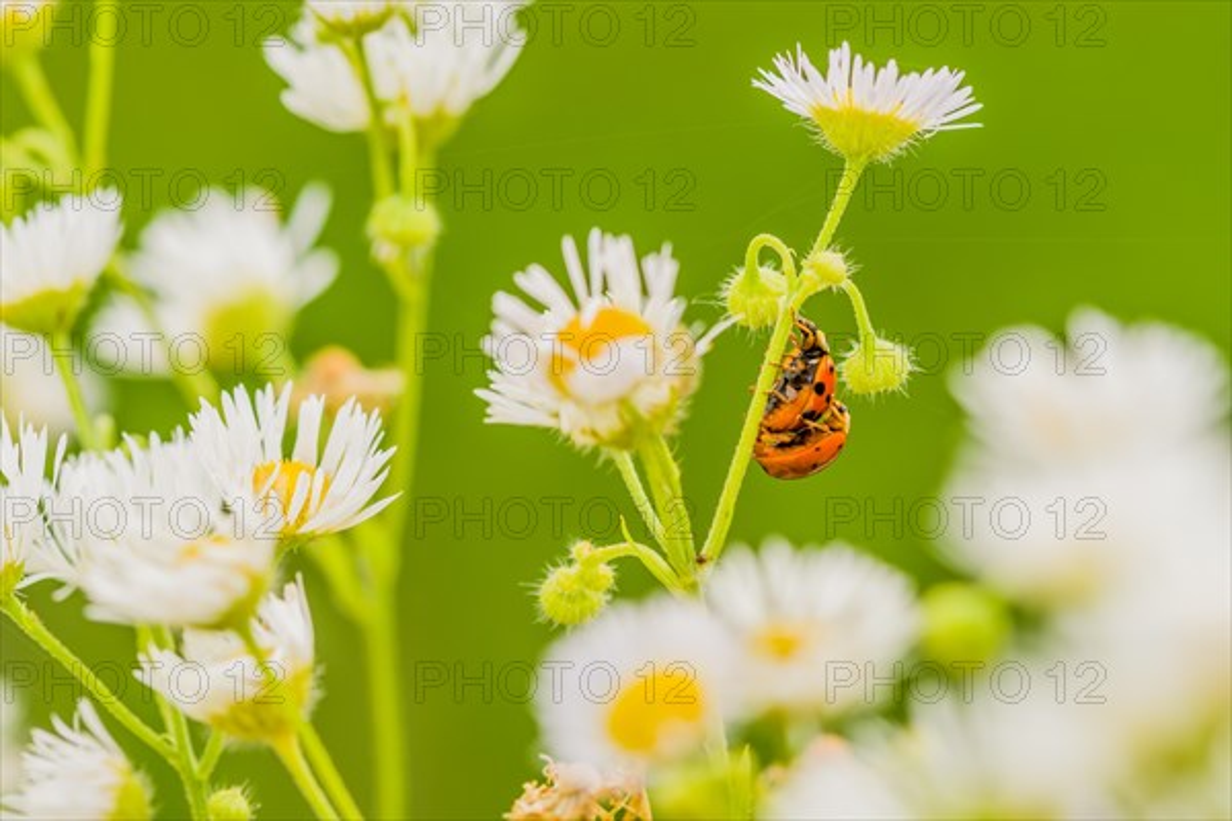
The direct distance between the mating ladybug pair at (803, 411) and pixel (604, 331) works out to 2.7 cm.
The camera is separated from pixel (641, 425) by 17.2 cm.
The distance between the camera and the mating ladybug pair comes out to 19.5 cm.
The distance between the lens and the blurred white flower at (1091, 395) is 14.3 cm.
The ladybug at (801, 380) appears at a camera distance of 19.8 cm.
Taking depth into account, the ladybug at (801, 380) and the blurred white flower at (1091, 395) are 5.6 cm apart.
